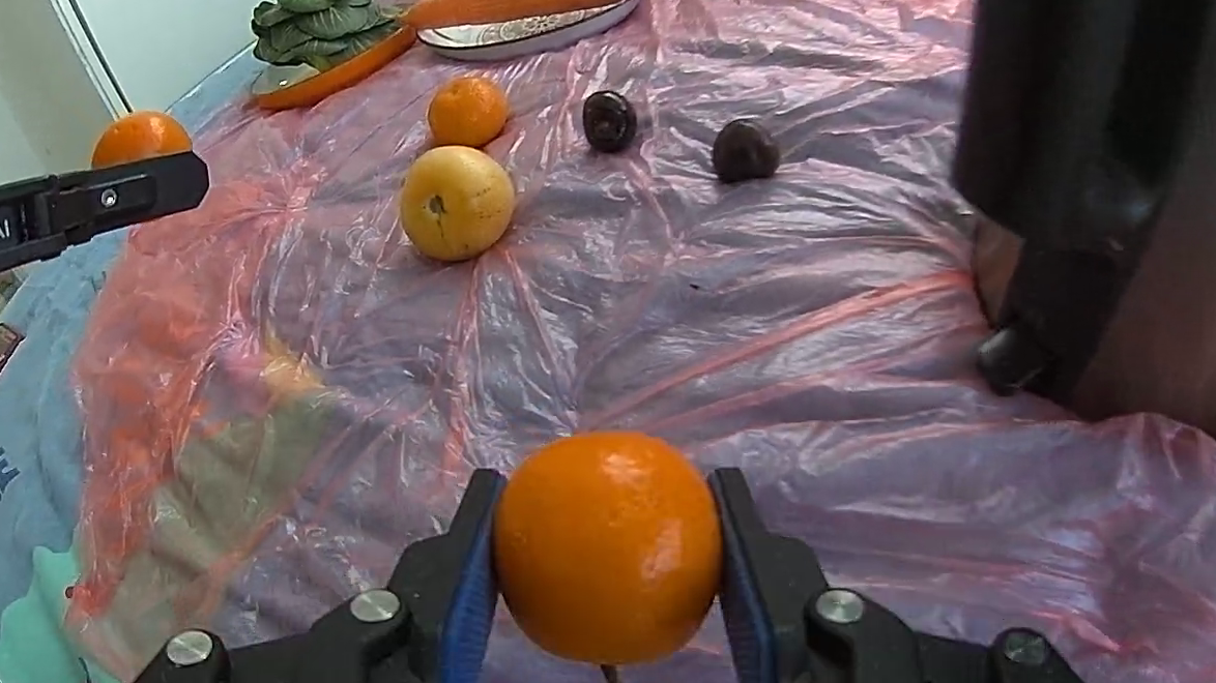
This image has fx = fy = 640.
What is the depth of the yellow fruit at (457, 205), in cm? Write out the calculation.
Real span ~ 5.0 cm
Endpoints: (457, 146), (457, 260)
Span in pixels = 260 - 146 = 114 px
Depth = focal length * real span / span in pixels = 640 * 5.0 / 114 = 28.1 cm
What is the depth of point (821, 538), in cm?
15.4
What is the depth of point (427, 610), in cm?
7.8
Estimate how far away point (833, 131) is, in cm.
26.3
